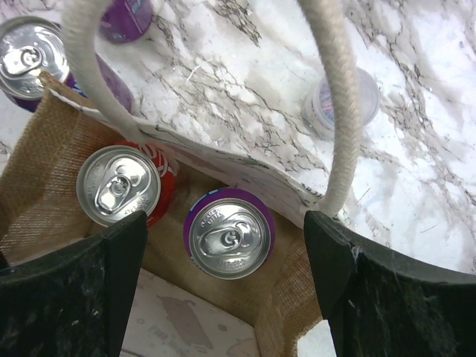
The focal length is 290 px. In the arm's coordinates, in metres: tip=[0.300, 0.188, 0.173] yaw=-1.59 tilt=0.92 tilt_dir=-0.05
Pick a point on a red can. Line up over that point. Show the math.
Red can: at (120, 185)
Where the gripper would land: (224, 210)
Offset right in the picture ≈ -0.067 m
Offset up in the picture ≈ 0.017 m
Picture right, in the arm's axes = (cos(yaw), sin(yaw)) = (cos(-1.59), sin(-1.59)) = (-0.019, -1.000)
Picture up, in the arm's axes = (-sin(yaw), cos(yaw)) = (1.000, -0.019)
Move = offset right * picture right + offset up * picture up = -0.067 * (-0.019, -1.000) + 0.017 * (1.000, -0.019) = (0.018, 0.067) m
Goal = tip + move = (0.300, 0.188) + (0.018, 0.067) = (0.318, 0.255) m
Length of the move = sqrt(0.018^2 + 0.067^2) = 0.069 m
Already lined up (within 0.02 m)? 0.069 >= 0.02, so no
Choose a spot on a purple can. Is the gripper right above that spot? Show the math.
Purple can: at (229, 234)
Where the gripper would land: (224, 210)
Offset right in the picture ≈ 0.003 m
Offset up in the picture ≈ -0.016 m
Picture right, in the arm's axes = (cos(yaw), sin(yaw)) = (cos(-1.59), sin(-1.59)) = (-0.019, -1.000)
Picture up, in the arm's axes = (-sin(yaw), cos(yaw)) = (1.000, -0.019)
Move = offset right * picture right + offset up * picture up = 0.003 * (-0.019, -1.000) + (-0.016) * (1.000, -0.019) = (-0.016, -0.003) m
Goal = tip + move = (0.300, 0.188) + (-0.016, -0.003) = (0.284, 0.185) m
Length of the move = sqrt((-0.016)^2 + (-0.003)^2) = 0.016 m
Lined up (within 0.02 m)? 0.016 < 0.02, so yes
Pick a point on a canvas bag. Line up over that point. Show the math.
Canvas bag: at (44, 171)
Where the gripper would land: (224, 210)
Offset right in the picture ≈ -0.102 m
Offset up in the picture ≈ 0.024 m
Picture right, in the arm's axes = (cos(yaw), sin(yaw)) = (cos(-1.59), sin(-1.59)) = (-0.019, -1.000)
Picture up, in the arm's axes = (-sin(yaw), cos(yaw)) = (1.000, -0.019)
Move = offset right * picture right + offset up * picture up = -0.102 * (-0.019, -1.000) + 0.024 * (1.000, -0.019) = (0.026, 0.102) m
Goal = tip + move = (0.300, 0.188) + (0.026, 0.102) = (0.326, 0.290) m
Length of the move = sqrt(0.026^2 + 0.102^2) = 0.105 m
Already lined up (within 0.02 m)? 0.105 >= 0.02, so no
